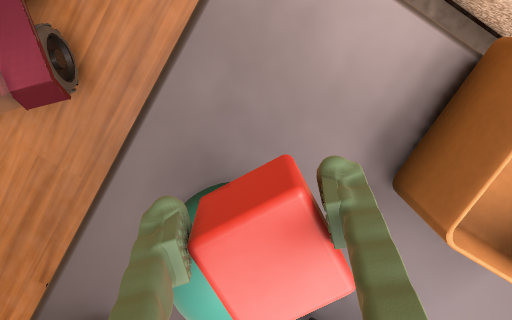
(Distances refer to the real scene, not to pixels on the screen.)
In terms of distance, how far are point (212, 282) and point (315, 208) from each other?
0.156 ft

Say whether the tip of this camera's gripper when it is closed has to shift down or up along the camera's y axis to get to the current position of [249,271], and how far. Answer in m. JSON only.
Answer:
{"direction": "down", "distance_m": 0.022}

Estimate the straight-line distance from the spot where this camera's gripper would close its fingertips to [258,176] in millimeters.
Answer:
12

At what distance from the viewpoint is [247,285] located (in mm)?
150

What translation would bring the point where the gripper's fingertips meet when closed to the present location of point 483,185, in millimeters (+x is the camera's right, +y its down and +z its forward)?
(120, -6, 36)

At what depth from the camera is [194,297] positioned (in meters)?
0.263

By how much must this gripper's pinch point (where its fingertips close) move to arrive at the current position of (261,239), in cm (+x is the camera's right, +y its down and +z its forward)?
(0.3, 1.0, -2.8)

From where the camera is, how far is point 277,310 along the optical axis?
153 mm

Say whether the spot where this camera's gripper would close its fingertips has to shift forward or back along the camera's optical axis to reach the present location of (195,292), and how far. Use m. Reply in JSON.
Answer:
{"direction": "forward", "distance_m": 0.089}

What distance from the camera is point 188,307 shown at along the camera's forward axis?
0.890 ft

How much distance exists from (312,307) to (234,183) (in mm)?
63

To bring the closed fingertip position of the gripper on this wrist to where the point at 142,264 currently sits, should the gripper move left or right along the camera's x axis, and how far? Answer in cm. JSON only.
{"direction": "left", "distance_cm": 3.6}

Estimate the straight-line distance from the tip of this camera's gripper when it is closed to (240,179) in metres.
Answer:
0.016

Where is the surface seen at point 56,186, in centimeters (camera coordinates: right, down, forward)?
(-56.0, 7.4, 111.8)

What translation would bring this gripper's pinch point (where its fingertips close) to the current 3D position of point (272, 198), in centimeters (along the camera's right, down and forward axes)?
(0.7, -0.5, -2.9)

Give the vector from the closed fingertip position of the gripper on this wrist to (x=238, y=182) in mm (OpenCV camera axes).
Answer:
(-7, -9, 7)

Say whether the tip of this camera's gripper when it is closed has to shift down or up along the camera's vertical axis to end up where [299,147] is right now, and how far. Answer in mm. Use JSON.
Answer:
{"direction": "up", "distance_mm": 28}

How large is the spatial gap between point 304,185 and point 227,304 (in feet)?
0.178

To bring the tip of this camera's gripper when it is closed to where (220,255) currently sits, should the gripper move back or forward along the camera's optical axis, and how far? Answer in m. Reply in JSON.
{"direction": "back", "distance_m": 0.027}

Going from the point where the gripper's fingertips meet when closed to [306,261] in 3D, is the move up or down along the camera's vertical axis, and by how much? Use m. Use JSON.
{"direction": "down", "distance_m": 0.018}
